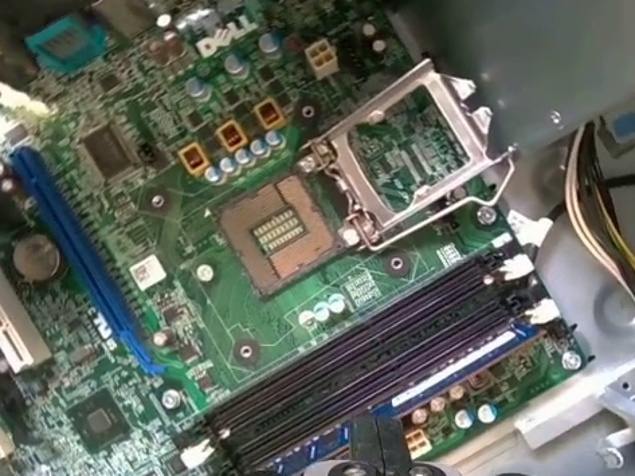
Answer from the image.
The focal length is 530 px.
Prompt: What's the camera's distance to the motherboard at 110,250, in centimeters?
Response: Approximately 23.2 cm.

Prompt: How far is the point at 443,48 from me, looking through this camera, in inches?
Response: About 8.4 in.

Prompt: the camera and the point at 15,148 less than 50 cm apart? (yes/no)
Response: yes

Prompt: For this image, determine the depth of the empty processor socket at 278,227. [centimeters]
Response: Close to 22.7 cm.

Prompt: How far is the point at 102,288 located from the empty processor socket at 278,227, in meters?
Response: approx 0.077 m

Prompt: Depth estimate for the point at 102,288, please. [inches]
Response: Its depth is about 8.7 in.

